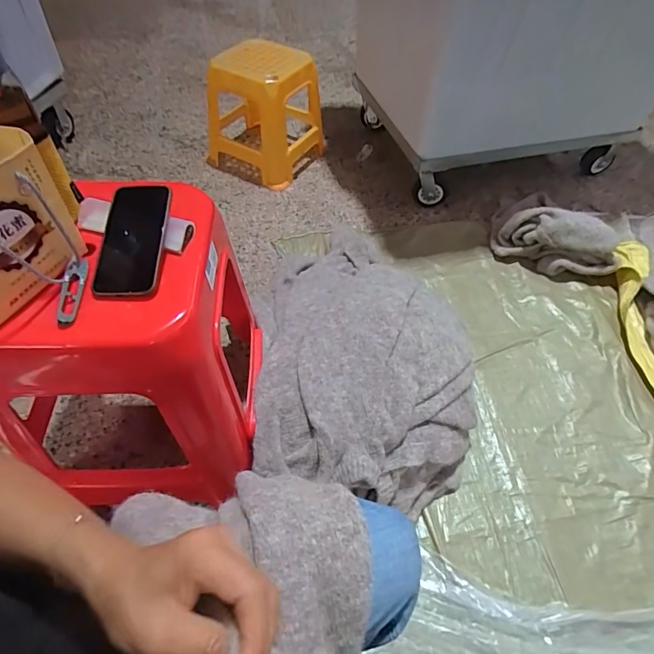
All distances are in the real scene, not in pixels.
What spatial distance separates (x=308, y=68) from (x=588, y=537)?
1.34 metres

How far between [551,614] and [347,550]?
1.764ft

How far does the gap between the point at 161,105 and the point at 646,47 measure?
1450 millimetres

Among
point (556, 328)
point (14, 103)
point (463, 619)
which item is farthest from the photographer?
point (556, 328)

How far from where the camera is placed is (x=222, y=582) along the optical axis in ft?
0.81

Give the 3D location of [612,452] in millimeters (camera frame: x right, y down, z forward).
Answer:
(598, 262, 903)

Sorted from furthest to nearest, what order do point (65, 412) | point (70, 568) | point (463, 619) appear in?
point (65, 412)
point (463, 619)
point (70, 568)

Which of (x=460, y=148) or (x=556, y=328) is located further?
(x=460, y=148)

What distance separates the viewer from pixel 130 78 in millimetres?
1760

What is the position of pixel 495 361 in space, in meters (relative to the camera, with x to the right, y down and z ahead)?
(0.412, 0.085, 1.053)

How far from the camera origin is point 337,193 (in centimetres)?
136.8

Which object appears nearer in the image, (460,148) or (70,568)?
(70,568)

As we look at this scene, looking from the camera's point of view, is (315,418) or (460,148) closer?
(315,418)

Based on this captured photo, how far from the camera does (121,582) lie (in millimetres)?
256

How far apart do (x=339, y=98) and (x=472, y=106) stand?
71.4cm

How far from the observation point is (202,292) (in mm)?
549

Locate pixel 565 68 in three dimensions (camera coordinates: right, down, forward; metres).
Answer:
(0.603, -0.653, 1.091)

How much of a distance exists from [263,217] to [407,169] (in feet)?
1.48

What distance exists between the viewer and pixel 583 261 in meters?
1.16

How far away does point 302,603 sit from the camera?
38.9 centimetres

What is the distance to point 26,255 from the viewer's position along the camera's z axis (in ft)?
1.54

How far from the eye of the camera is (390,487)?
77.6cm

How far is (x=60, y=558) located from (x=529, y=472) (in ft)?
2.81
